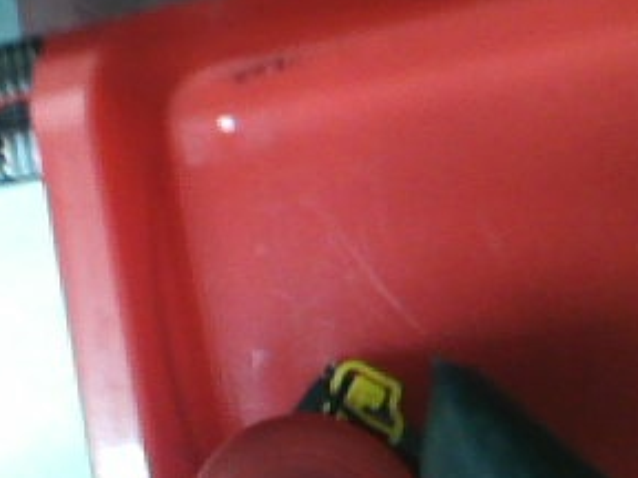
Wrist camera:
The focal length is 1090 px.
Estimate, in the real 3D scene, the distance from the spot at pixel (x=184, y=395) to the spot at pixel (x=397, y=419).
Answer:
1.8 inches
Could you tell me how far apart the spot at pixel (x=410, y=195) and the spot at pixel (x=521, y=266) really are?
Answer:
1.1 inches
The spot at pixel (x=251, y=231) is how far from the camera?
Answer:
9.8 inches
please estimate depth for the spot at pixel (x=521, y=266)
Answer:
9.6 inches
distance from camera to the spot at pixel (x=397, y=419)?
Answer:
8.4 inches
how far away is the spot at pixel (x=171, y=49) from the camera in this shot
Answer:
9.3 inches
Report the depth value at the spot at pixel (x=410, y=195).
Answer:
9.7 inches
